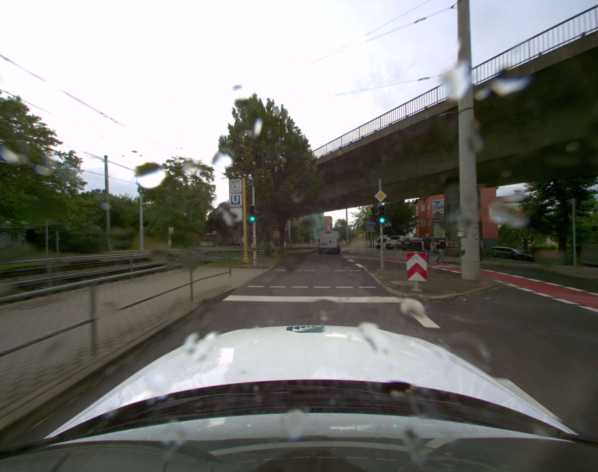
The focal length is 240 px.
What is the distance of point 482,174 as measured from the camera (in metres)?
19.0

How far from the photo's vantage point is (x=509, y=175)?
1902 cm

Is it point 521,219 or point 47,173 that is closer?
point 47,173

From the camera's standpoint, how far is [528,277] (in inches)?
371

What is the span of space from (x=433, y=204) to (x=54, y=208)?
47.9 meters

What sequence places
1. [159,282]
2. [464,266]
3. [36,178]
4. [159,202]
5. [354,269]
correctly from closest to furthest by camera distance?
[159,282], [464,266], [354,269], [36,178], [159,202]

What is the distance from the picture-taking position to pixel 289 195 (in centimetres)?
1598

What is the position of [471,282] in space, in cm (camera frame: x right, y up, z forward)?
(584, -155, 790)

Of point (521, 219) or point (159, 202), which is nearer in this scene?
point (521, 219)

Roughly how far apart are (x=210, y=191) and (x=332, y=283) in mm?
41550

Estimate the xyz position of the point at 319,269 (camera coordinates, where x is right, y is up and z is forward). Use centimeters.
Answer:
(102, -161, 1148)

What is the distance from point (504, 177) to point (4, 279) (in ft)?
104

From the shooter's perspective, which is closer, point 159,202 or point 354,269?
point 354,269

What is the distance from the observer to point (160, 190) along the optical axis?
38.0m

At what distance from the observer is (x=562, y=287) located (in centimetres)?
775

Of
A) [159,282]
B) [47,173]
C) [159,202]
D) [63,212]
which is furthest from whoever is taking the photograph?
[159,202]

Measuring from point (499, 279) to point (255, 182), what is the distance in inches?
480

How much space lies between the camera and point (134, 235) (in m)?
54.3

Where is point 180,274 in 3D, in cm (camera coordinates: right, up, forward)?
(-477, -154, 965)

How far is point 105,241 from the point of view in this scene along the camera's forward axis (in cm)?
2675

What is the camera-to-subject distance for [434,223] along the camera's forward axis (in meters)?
37.2

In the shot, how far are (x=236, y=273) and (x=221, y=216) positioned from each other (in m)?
62.5

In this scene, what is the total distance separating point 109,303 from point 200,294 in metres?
1.80
